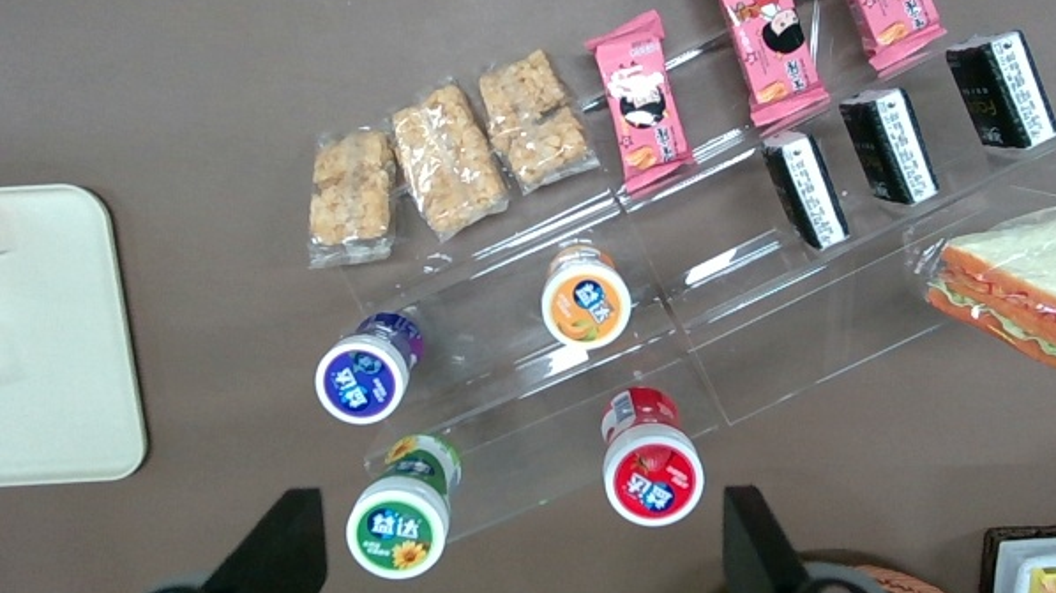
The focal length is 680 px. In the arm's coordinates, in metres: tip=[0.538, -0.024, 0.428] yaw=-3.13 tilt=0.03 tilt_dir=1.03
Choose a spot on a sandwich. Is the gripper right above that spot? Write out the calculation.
Sandwich: pixel (1042, 281)
Going straight down, the gripper lands at: (565, 281)
Error right in the picture ≈ 0.263 m
Error up in the picture ≈ 0.003 m
Picture right, in the arm's axes = (cos(yaw), sin(yaw)) = (cos(-3.13), sin(-3.13)) = (-1.000, -0.012)
Picture up, in the arm's axes = (-sin(yaw), cos(yaw)) = (0.012, -1.000)
Move = error right × picture right + error up × picture up = 0.263 × (-1.000, -0.012) + 0.003 × (0.012, -1.000) = (-0.263, -0.006) m
Goal = tip + move = (0.538, -0.024) + (-0.263, -0.006) = (0.275, -0.030) m
Length of the move = √((-0.263)² + (-0.006)²) = 0.263 m
Lined up (within 0.02 m)? 0.263 ≥ 0.02, so no
